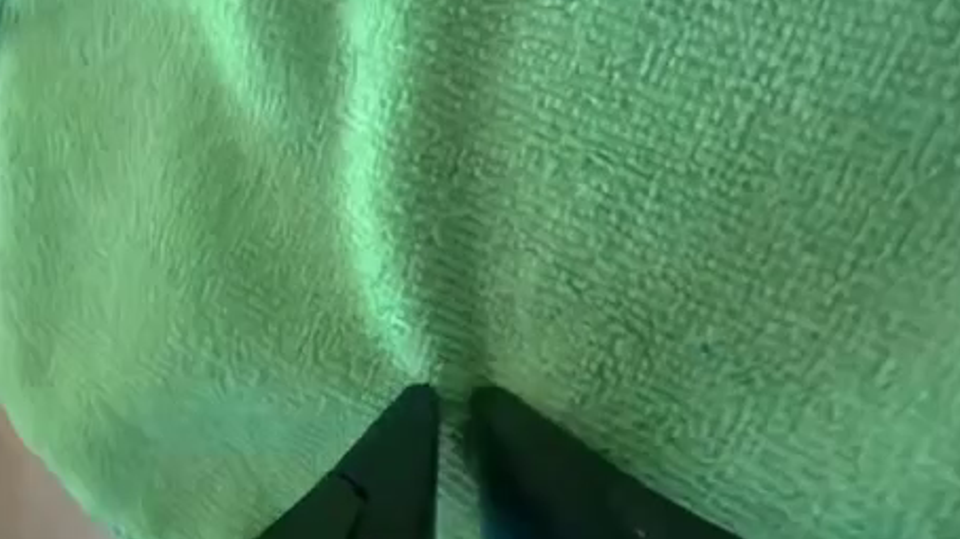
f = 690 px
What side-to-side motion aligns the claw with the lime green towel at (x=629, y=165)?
1.9 centimeters to the right
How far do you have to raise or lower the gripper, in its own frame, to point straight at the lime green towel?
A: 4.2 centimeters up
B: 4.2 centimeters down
A
